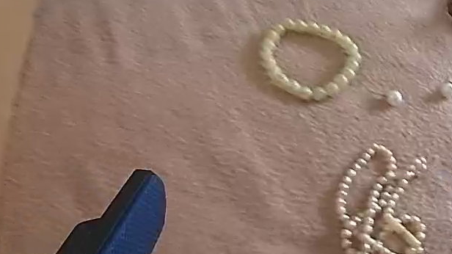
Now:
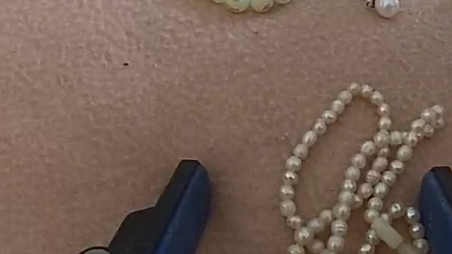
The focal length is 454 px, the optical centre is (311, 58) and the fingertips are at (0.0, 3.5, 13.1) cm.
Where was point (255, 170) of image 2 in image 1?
[321, 189]
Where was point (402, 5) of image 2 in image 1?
[403, 98]
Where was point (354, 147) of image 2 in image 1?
[375, 180]
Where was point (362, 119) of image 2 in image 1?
[379, 164]
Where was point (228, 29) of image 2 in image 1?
[299, 111]
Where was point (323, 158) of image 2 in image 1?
[358, 185]
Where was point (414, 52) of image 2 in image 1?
[410, 127]
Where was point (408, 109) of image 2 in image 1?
[406, 159]
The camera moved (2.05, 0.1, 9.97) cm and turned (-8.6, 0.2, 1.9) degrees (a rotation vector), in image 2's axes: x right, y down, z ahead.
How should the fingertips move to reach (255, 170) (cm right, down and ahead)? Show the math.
Match in image 1: (321, 189)
Lens distortion: small
Without the rotation = (321, 189) rotated by (8.6, -0.2, -1.9) degrees = (322, 117)
Disparity in x = 322 - 255 = 67 px
Pixels from centre = 322 - 311 = 11 px
Depth = (focal length * move right - pixels from centre * move ahead) / disparity = (454 * 2.05 - 11 * 9.97) / 67 = (930.7 - 109.67) / 67 = 821.03 / 67 = 12.3 cm
Right of the camera = (x - centre x) * depth / focal length = (255 - 311) * 12.3 / 454 = -1.5 cm
Down from the camera = (y - centre y) * depth / focal length = (170 - 58) * 12.3 / 454 = 3.0 cm
Offset = (right, down, depth) - fingertips = (-1.5, 3.0, 12.3) - (0.0, 3.5, 13.1) = (-1.5, -0.5, -0.8) cm
Between the fingers? yes
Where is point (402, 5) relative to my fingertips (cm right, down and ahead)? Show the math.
Match in image 1: (403, 98)
Lens distortion: small
Without the rotation = (403, 98) rotated by (8.6, -0.2, -1.9) degrees = (401, 27)
Disparity in y = 27 - 5 = 22 px
Pixels from centre = 27 - 58 = -31 px
Depth = (focal length * move down - pixels from centre * move ahead) / disparity = (454 * 0.1 - (-31) * 9.97) / 22 = (45.4 - (-309.07)) / 22 = 354.47 / 22 = 16.1 cm
Right of the camera = (x - centre x) * depth / focal length = (402 - 311) * 16.1 / 454 = 3.2 cm
Down from the camera = (y - centre y) * depth / focal length = (5 - 58) * 16.1 / 454 = -1.9 cm
Offset = (right, down, depth) - fingertips = (3.2, -1.9, 16.1) - (0.0, 3.5, 13.1) = (3.2, -5.4, 3.0) cm
Between the fingers? no
